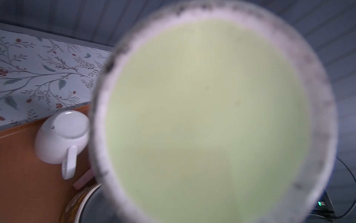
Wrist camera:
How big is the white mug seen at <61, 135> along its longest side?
11.5cm.

